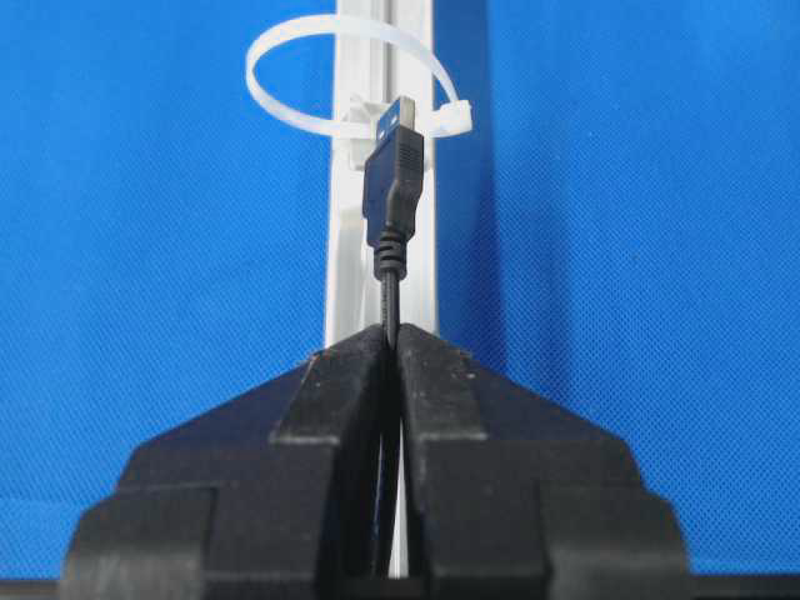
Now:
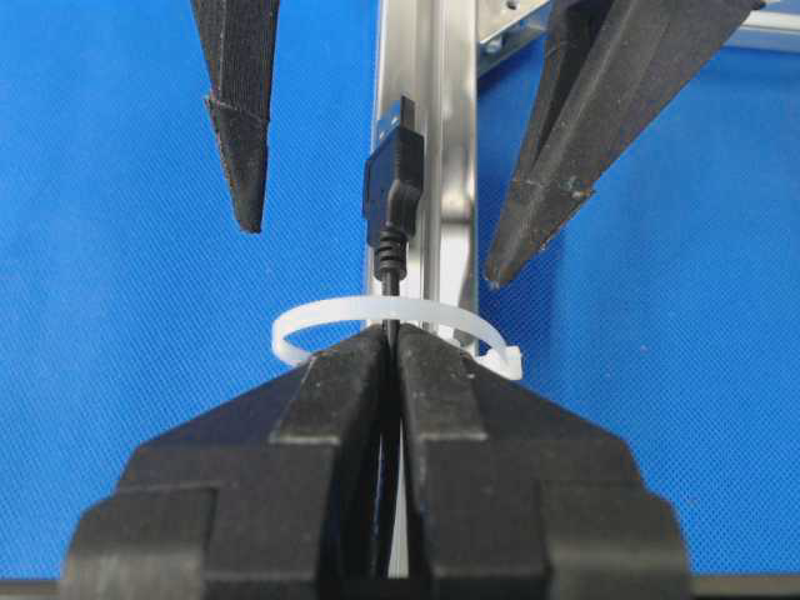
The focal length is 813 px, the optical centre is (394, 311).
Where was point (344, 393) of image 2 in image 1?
on the gripper
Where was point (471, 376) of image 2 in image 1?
on the gripper
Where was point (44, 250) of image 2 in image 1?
[47, 64]
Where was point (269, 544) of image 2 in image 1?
on the gripper
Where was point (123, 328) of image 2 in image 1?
[121, 127]
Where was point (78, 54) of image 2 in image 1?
out of view
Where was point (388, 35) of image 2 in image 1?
out of view
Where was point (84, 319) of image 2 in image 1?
[86, 120]
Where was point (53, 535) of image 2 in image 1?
[69, 295]
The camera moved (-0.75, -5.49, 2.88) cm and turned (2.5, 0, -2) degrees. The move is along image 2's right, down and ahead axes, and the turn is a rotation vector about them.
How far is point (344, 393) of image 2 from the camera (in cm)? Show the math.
Match in image 1: it moves with the camera, so can't triangulate
Depth by eye ≈ 11.4 cm
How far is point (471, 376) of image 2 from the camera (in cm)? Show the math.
Match in image 1: it moves with the camera, so can't triangulate
Depth by eye ≈ 11.9 cm
